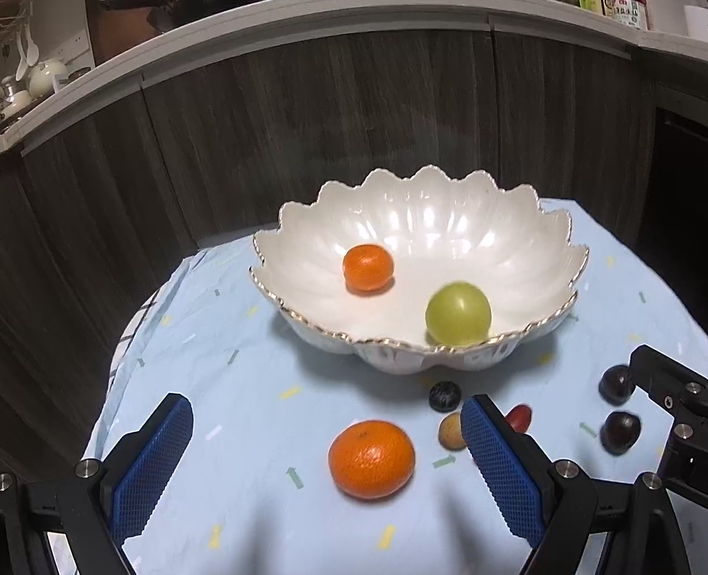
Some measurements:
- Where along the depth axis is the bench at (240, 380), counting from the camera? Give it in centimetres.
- I'd say 25.0 cm.
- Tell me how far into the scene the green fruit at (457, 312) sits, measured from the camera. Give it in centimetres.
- About 22.2 cm from the camera.
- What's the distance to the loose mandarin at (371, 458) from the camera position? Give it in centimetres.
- 15.8 cm from the camera.
